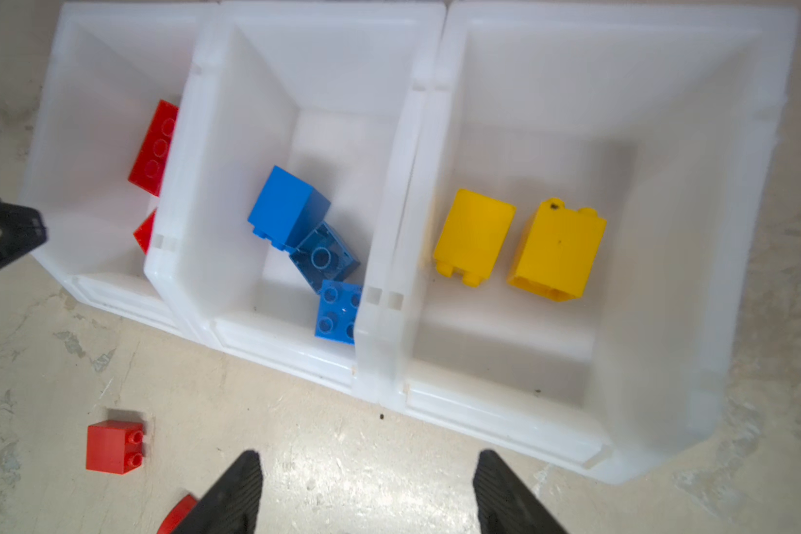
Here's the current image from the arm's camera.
From the image, the width of the small blue plastic brick at column 291, row 207 is estimated at 0.039 m.
From the small blue plastic brick at column 291, row 207 to the blue lego at column 340, row 298 it is 0.064 m.
The camera is separated from the yellow lego at column 478, row 219 by 0.175 m.
